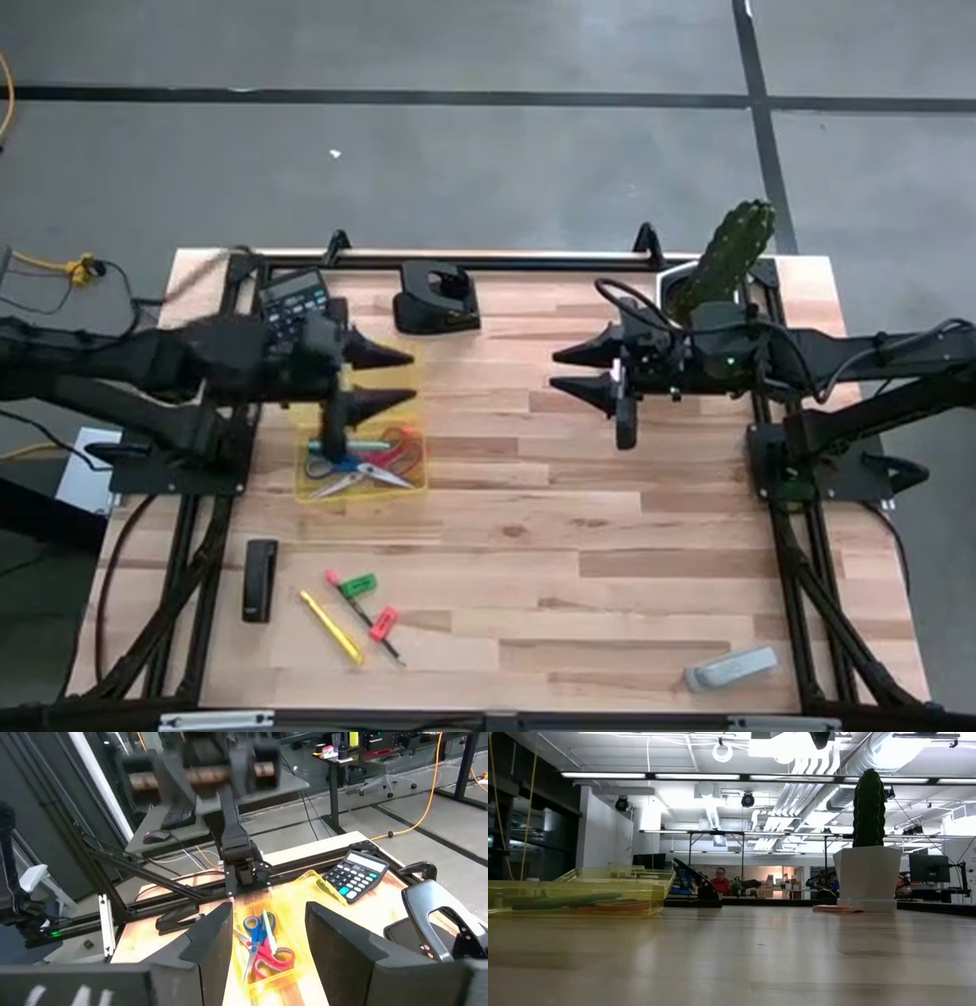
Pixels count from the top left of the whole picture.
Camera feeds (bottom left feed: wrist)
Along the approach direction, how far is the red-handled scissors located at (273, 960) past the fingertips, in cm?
27.7 cm more.
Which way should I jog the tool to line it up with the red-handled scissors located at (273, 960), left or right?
That's right.
